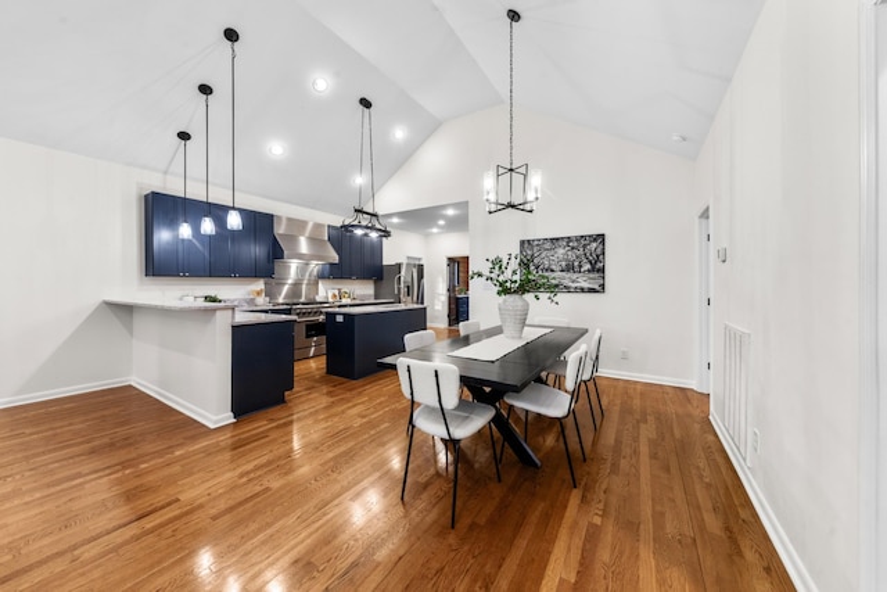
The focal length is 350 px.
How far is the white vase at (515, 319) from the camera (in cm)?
290.4
